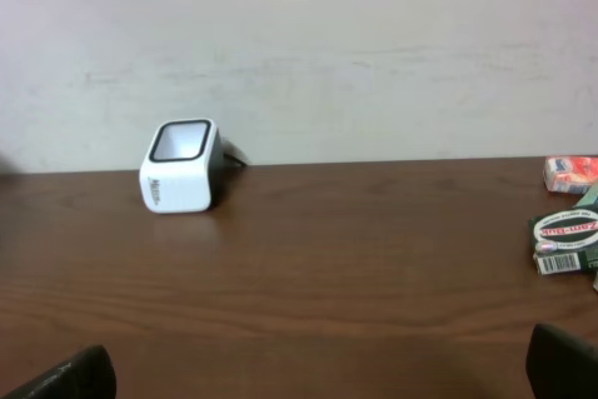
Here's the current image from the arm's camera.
Compute the lateral displacement of the green ointment box at 576,243 from the center of the fingertips. (Unit: cm)
Answer: 23.0 centimetres right.
i need the depth for the green ointment box at 576,243
(Unit: cm)
Answer: 34.9 centimetres.
